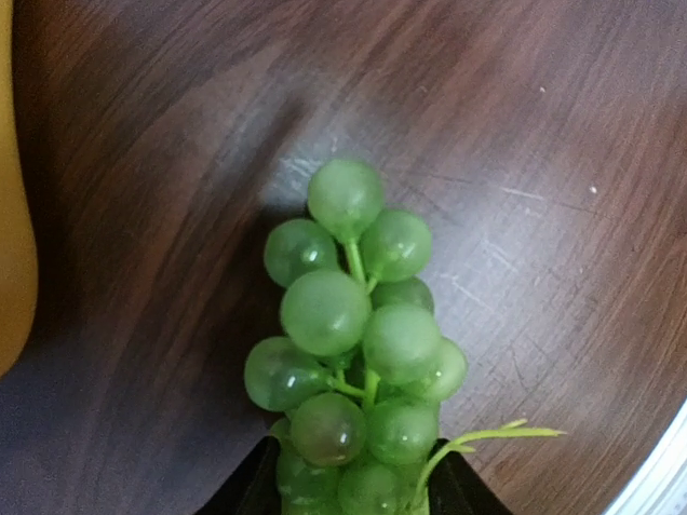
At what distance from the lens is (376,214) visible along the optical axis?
3.44 inches

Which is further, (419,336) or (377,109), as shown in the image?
(377,109)

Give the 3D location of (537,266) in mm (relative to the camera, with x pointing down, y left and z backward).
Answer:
(3, -67, -114)

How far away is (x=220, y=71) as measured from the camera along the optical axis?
0.095 metres

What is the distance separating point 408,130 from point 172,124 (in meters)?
0.071

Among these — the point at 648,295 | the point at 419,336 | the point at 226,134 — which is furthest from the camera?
the point at 648,295

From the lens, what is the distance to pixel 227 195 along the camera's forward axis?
0.099 m

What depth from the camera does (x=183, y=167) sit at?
0.317 ft

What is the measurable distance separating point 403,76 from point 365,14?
25 millimetres

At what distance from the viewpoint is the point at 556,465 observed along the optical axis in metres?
0.126

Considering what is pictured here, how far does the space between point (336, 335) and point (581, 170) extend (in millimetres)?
109

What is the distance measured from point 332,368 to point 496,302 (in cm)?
6.1

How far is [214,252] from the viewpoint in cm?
10.0

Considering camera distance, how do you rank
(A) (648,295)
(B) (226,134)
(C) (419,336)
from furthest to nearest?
(A) (648,295)
(B) (226,134)
(C) (419,336)

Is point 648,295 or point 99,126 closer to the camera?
point 99,126

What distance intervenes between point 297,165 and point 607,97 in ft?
0.419

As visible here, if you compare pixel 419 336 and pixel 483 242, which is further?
pixel 483 242

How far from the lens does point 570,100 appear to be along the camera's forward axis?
110 millimetres

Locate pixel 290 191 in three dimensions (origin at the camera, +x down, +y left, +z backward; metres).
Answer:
(-0.019, 0.015, -0.101)

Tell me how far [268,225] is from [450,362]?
0.203 ft

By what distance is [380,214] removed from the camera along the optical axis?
89mm

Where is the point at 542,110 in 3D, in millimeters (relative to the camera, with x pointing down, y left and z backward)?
(-53, -70, -109)

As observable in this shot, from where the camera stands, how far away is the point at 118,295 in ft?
0.319
